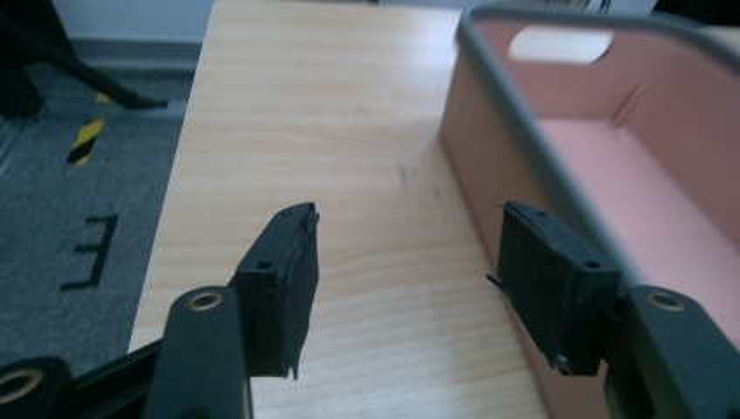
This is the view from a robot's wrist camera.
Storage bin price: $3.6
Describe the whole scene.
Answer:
Two black gripper fingers reach in from the bottom of the view over a pale wooden tabletop. A pink, open bin with a grey rim and a cut-out handle stands on the right. On the left, a grey carpeted floor has black tape marks and a piece of yellow and black striped tape.
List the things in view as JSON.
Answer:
["black gripper fingers", "light wooden table", "pink bin with grey rim", "grey carpet", "black tape marks", "yellow and black striped tape"]
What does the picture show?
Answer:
A black two-fingered gripper is held over a light wooden table beside a pink bin with a grey rim.
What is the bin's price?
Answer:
The storage bin costs $3.6.
Is point <465, 393> or point <232, 93> the nearer one? Answer in JSON.
Answer:
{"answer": "point <465, 393>"}
